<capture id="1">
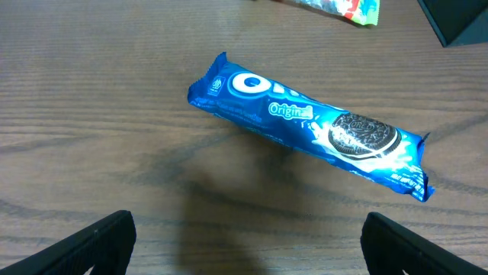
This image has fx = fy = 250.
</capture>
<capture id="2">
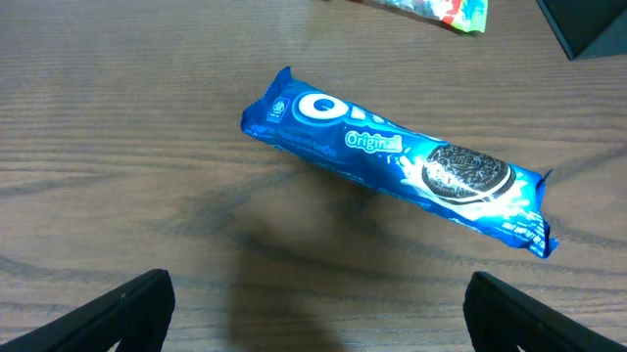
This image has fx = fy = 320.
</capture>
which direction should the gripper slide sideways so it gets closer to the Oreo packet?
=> Right
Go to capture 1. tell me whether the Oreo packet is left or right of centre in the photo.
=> Right
